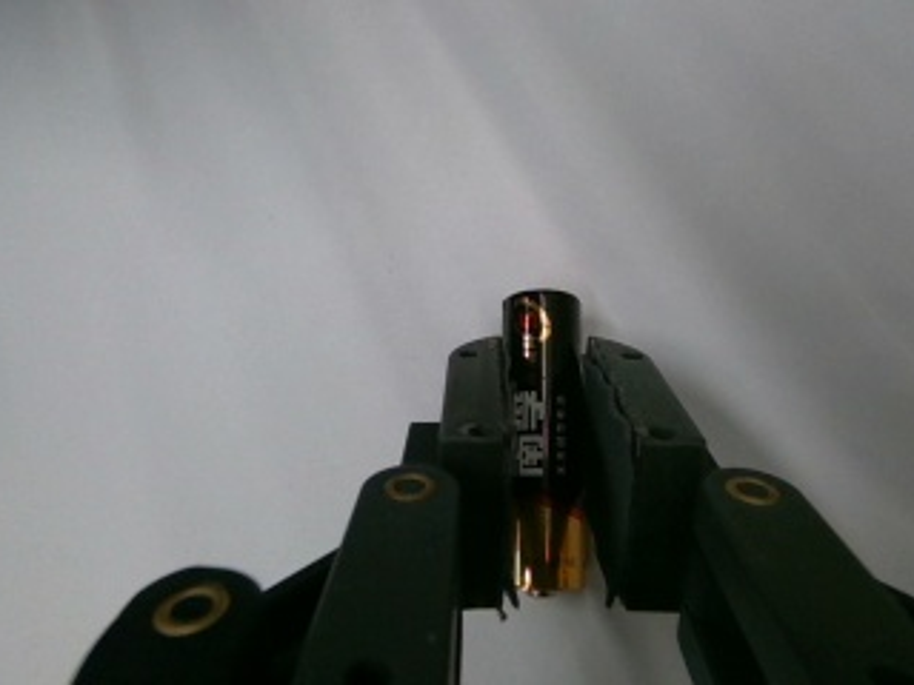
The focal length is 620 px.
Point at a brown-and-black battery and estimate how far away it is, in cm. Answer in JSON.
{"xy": [538, 309], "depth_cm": 9.4}
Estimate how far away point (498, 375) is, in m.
0.089
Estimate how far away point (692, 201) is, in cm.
12.0
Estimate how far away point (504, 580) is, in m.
0.080
